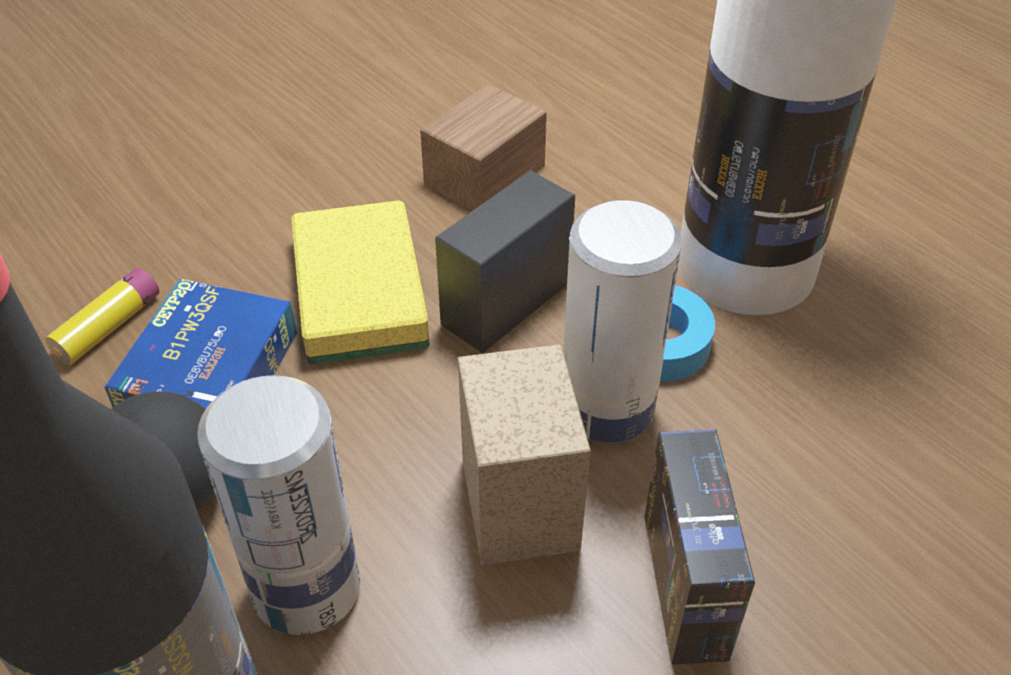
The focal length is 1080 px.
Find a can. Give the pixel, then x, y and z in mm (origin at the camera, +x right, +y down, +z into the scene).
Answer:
(618, 314), at (54, -11, 516)

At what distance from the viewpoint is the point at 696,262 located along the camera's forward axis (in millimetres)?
659

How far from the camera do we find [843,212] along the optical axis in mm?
728

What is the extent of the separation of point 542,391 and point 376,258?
193 millimetres

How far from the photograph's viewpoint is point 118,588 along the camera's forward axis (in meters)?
0.32

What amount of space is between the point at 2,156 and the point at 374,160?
26.5 cm

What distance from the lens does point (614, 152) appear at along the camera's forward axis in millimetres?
772

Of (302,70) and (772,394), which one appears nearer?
(772,394)

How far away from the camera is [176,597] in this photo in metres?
0.35

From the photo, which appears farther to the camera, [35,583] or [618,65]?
[618,65]

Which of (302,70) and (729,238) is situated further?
(302,70)

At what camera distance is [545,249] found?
0.63 meters

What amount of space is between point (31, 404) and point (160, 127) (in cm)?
54.7

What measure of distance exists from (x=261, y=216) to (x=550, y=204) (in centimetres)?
21.5

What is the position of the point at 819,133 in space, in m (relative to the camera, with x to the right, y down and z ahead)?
(0.164, -0.106, 0.564)

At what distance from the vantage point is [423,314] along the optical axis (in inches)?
24.65

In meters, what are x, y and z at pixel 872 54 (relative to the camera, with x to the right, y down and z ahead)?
(0.184, -0.142, 0.542)

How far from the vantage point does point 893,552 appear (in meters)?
0.55
